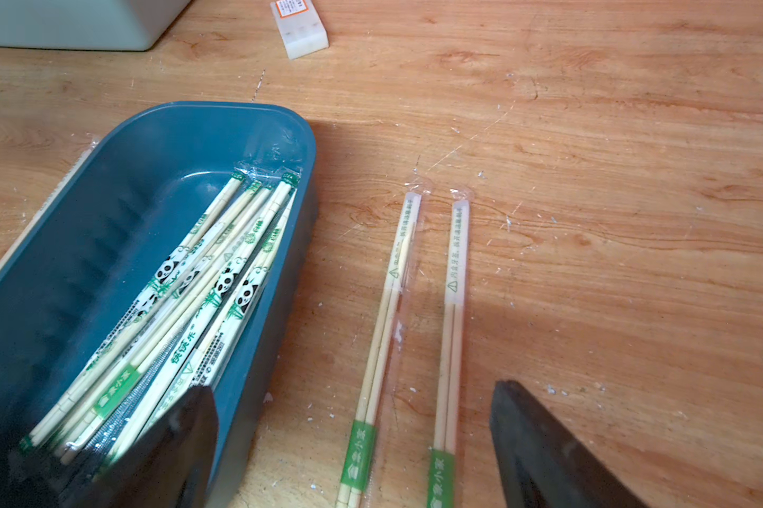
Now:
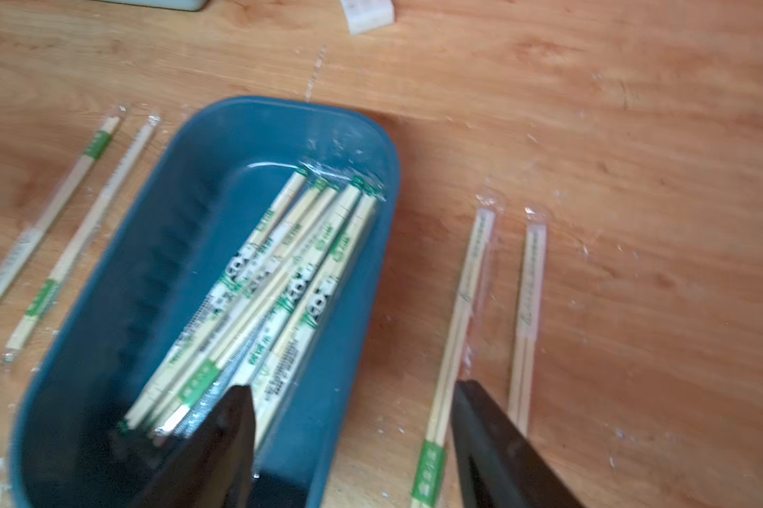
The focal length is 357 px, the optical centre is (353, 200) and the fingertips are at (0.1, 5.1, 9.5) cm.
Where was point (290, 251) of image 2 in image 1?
[222, 250]
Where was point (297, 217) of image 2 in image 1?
[230, 217]
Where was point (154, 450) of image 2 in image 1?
[61, 468]
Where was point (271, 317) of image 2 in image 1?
[198, 314]
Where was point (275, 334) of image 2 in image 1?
[201, 330]
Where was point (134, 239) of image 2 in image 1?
[54, 247]
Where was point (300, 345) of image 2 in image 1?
[226, 337]
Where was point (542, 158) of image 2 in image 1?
[464, 145]
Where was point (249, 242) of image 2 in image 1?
[181, 245]
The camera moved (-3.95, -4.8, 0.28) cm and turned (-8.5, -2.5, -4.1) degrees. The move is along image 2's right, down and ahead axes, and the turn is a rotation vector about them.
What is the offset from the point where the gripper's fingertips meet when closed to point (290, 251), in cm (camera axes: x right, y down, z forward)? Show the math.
In image 1: (222, 250)
Lens distortion: small
Corrected for the turn = (222, 250) rotated by (8.5, 2.5, 4.1) degrees = (239, 188)
Disparity in y = 188 - 251 = -63 px
Pixels from centre = 188 - 200 = -12 px
Depth = (focal length * move down - pixels from centre * move ahead) / disparity = (357 * (-4.8) - (-12) * 0.28) / (-63) = (-1713.6 - (-3.36)) / (-63) = -1710.24 / (-63) = 27.1 cm
Right of the camera: about -4.8 cm
Down from the camera: about 3.7 cm
Offset = (right, down, depth) - fingertips = (-4.8, 3.7, 27.1) - (0.1, 5.1, 9.5) = (-4.9, -1.4, 17.6) cm
Is that point where the fingertips would close? no
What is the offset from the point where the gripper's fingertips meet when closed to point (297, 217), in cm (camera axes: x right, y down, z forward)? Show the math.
In image 1: (230, 217)
Lens distortion: small
Corrected for the turn = (230, 217) rotated by (8.5, 2.5, 4.1) degrees = (248, 156)
Disparity in y = 156 - 217 = -61 px
Pixels from centre = 156 - 200 = -44 px
Depth = (focal length * move down - pixels from centre * move ahead) / disparity = (357 * (-4.8) - (-44) * 0.28) / (-61) = (-1713.6 - (-12.32)) / (-61) = -1701.28 / (-61) = 27.9 cm
Right of the camera = (x - centre x) * depth / focal length = (297 - 353) * 27.9 / 357 = -4.4 cm
Down from the camera = (y - centre y) * depth / focal length = (217 - 200) * 27.9 / 357 = 1.3 cm
Offset = (right, down, depth) - fingertips = (-4.4, 1.3, 27.9) - (0.1, 5.1, 9.5) = (-4.5, -3.8, 18.4) cm
Is that point where the fingertips would close? no
